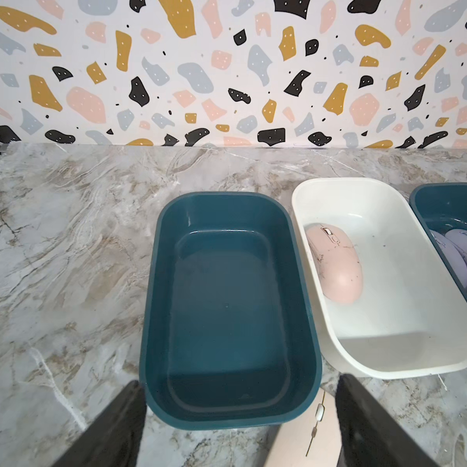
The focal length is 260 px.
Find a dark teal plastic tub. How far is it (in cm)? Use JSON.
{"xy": [231, 355], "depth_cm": 29.4}
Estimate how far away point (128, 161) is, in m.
0.451
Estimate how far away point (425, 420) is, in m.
0.276
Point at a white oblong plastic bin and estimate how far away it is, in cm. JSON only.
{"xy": [408, 329], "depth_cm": 32.3}
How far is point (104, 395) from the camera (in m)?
0.268
